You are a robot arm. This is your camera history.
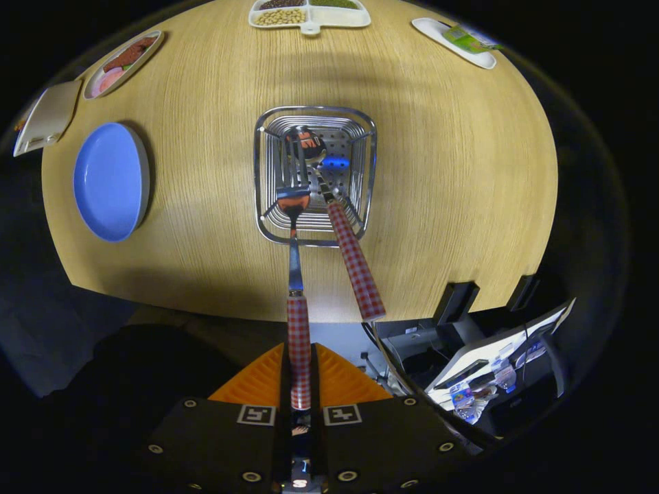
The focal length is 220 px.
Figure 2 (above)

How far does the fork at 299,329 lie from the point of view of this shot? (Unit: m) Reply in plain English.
0.112 m or so.
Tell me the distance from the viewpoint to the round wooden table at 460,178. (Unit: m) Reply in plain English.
About 0.218 m.
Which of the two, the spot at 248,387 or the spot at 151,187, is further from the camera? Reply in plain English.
The spot at 151,187 is farther.
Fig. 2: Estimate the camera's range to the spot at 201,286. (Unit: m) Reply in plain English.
It's about 0.294 m away.
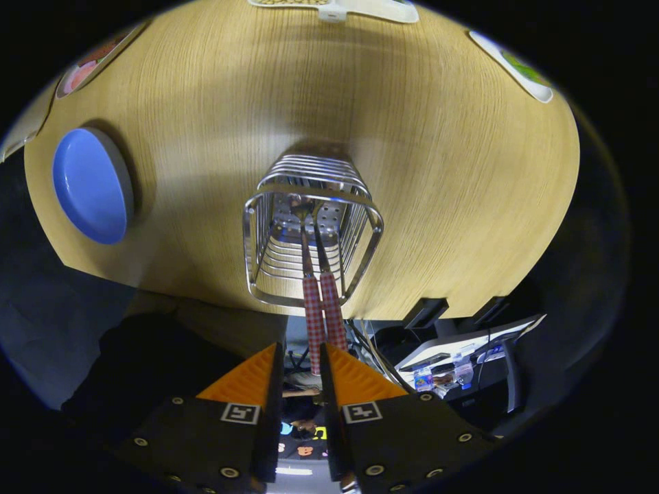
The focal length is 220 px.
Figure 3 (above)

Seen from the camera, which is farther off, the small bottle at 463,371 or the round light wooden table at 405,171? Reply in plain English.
I'd go with the small bottle.
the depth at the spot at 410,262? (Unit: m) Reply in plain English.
Roughly 0.268 m from the viewpoint.
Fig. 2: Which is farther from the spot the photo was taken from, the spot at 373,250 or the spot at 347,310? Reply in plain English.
Looks like the spot at 347,310.
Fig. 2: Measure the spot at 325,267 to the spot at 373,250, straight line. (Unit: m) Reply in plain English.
About 0.064 m, straight-line.
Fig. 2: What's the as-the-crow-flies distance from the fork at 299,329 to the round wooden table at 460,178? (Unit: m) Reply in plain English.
0.244 m
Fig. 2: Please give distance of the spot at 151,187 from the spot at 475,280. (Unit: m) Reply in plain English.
The distance is about 0.479 m.
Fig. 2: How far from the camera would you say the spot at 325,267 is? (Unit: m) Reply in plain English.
I'd estimate 0.274 m.
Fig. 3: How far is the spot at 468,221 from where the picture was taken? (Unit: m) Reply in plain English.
About 0.223 m from the camera.
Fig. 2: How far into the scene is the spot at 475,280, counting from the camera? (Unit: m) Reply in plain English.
I'd say 0.279 m.
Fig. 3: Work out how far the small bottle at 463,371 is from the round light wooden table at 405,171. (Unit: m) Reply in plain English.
The distance is about 0.630 m.
